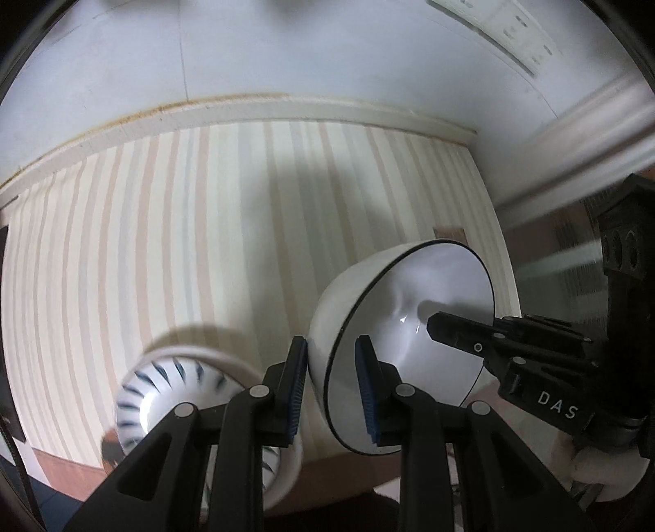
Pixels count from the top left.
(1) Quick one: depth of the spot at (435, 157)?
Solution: 0.394 m
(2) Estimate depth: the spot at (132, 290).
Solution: 0.222 m
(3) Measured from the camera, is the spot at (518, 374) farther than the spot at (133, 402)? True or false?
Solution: false
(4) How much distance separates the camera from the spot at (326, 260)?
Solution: 0.297 m
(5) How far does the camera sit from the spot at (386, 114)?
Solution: 0.336 m
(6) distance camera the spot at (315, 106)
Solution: 0.300 m
